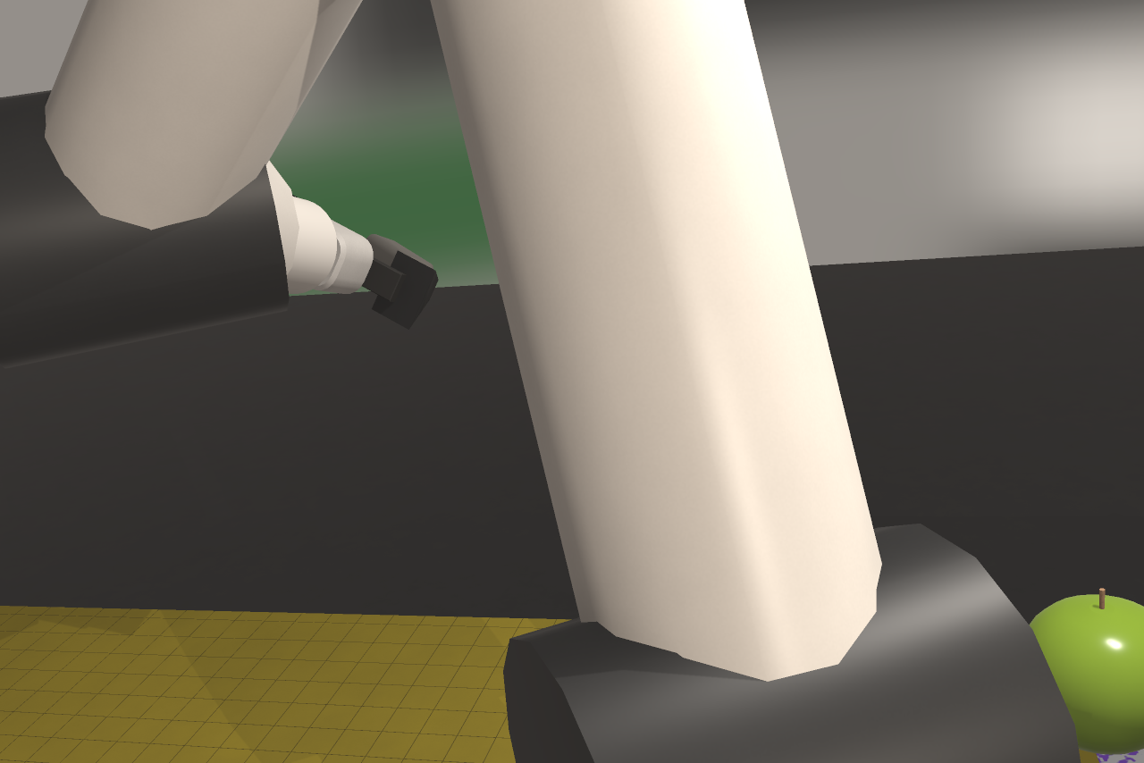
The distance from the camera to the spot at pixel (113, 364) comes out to four hundred ninety-eight centimetres.
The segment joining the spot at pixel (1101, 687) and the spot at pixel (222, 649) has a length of fifty-four centimetres.
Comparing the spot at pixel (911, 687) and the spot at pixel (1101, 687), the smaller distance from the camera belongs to the spot at pixel (911, 687).
